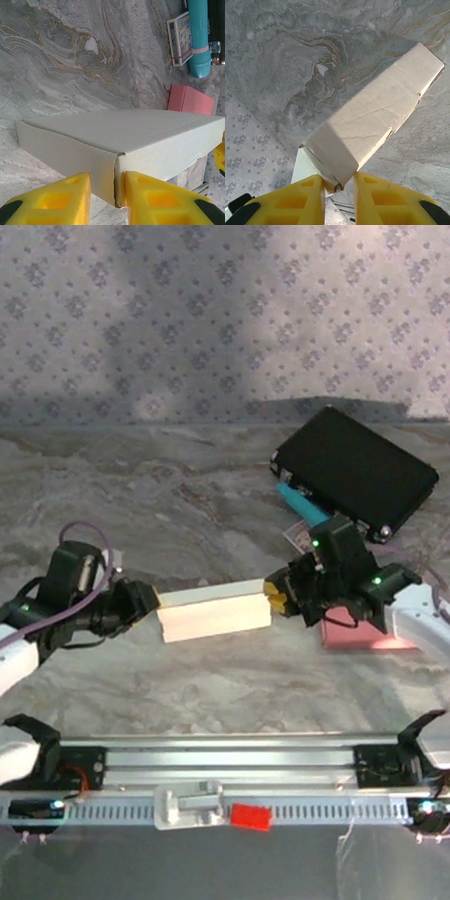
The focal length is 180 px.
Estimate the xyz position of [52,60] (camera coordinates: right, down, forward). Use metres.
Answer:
(-0.063, -0.055, 0.190)

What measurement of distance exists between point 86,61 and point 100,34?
4.2cm

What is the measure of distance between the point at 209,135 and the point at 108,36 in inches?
6.68

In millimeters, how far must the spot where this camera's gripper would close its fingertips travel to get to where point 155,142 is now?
39

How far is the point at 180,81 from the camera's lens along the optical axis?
1.368ft

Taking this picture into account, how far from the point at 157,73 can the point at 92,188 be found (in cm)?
27.9

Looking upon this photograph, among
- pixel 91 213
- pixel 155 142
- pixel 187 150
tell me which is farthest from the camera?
pixel 91 213

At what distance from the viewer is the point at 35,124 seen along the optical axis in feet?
0.504

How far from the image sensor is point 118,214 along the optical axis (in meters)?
0.317

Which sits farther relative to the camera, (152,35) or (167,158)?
(152,35)

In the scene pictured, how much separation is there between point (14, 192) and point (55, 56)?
0.146 m

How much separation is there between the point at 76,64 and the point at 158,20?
0.632ft

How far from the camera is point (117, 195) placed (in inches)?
3.68

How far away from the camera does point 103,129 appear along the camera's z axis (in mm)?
142

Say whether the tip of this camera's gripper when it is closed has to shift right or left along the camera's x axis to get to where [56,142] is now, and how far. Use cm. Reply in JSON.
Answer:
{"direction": "left", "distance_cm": 3.6}

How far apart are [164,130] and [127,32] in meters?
0.182

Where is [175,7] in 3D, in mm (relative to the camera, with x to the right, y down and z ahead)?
(122, -202, 358)

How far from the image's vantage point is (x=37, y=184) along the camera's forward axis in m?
0.197

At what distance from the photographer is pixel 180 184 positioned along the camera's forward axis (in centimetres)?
50.8

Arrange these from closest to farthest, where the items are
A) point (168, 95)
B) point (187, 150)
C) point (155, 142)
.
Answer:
point (155, 142)
point (187, 150)
point (168, 95)

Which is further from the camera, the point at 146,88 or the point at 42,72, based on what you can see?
the point at 146,88

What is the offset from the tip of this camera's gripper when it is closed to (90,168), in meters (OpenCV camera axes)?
(-0.009, -0.003, 0.011)

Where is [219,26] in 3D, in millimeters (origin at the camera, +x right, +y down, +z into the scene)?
(224, -181, 393)

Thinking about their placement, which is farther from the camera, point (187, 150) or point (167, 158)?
point (187, 150)

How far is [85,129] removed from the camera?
0.458 feet

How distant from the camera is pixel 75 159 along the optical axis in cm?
11.3

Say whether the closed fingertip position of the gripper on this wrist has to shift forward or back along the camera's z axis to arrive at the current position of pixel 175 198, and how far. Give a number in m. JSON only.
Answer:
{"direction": "back", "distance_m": 0.027}
